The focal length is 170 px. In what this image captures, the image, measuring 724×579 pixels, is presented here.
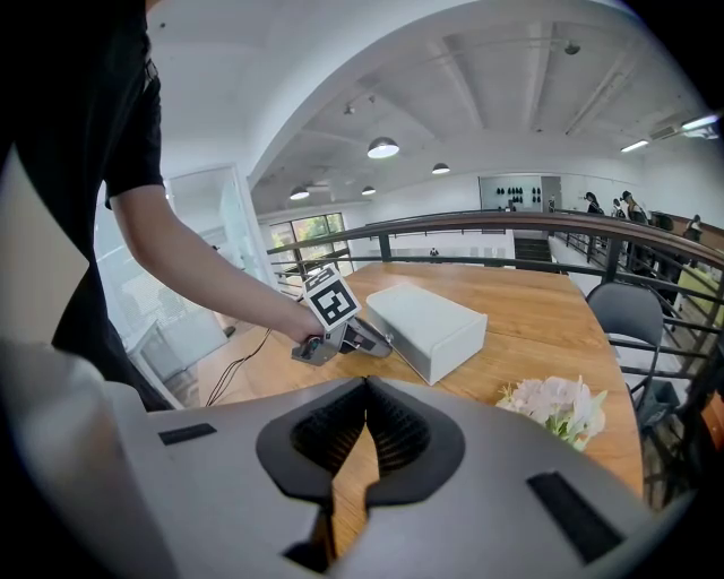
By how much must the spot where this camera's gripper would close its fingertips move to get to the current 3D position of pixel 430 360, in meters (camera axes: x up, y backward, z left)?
(-0.060, -0.151, -0.113)

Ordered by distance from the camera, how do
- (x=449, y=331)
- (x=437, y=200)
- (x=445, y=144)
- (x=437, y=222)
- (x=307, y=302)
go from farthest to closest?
(x=437, y=200) → (x=445, y=144) → (x=437, y=222) → (x=449, y=331) → (x=307, y=302)

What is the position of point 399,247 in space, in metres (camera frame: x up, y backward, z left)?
(1.498, -5.759, -1.212)

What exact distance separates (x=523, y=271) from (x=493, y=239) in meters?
4.517

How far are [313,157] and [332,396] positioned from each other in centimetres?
516.6

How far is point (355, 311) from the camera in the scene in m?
0.253

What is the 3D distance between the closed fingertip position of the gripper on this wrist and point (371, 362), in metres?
0.280

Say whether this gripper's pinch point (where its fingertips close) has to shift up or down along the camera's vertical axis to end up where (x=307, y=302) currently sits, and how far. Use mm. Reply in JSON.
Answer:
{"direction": "up", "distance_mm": 36}

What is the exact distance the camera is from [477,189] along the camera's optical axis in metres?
4.430

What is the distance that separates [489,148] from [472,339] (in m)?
6.003

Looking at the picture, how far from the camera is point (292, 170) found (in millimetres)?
3903

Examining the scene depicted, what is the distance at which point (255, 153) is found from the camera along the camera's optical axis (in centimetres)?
173.0

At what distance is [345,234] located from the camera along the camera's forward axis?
142.9cm

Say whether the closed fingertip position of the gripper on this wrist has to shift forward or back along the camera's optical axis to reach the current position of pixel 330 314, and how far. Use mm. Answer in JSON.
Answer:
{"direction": "forward", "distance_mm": 137}

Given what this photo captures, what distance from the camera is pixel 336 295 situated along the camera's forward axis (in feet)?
0.801

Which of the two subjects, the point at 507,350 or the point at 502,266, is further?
the point at 502,266

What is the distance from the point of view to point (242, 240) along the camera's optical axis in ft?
8.159

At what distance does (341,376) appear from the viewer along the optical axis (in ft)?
1.137

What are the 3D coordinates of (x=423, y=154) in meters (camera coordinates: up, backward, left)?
(4.175, -4.304, -1.803)

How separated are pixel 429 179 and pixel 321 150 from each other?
349.1cm

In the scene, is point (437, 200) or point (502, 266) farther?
point (437, 200)

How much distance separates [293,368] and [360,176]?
20.704 feet

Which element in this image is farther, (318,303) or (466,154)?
(466,154)

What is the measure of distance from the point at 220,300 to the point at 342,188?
604.7cm

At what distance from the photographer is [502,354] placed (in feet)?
0.952

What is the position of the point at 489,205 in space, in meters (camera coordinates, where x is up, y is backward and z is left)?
(2.854, -4.663, -4.160)

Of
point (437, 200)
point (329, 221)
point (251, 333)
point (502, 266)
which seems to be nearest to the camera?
point (251, 333)
